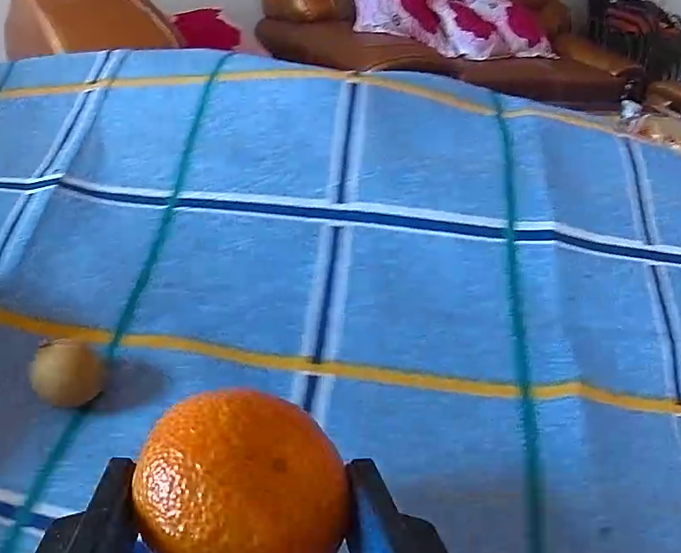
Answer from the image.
Camera-wise, the point at (541, 300) or the orange at (242, 497), which is closer?
The orange at (242, 497)
Find the distance between the orange at (242, 497) and the point at (252, 261). Use centimetres.
14cm
How far back from the lens is the blue checked cloth at (491, 294)? Use centimetres.
22cm
need distance the blue checked cloth at (491, 294) to the point at (171, 36)
Use centimetres.
110cm
What's the depth of the point at (213, 230) in this frame? Use centimetres.
23cm
Along the viewing direction, how far away is the point at (322, 135)? Use centimetres.
25cm
Compare the depth of the point at (252, 261) and the point at (171, 36). Which is farther?
The point at (171, 36)
Distance between the point at (541, 300) and the point at (213, 230) please
Use centimetres.
15cm
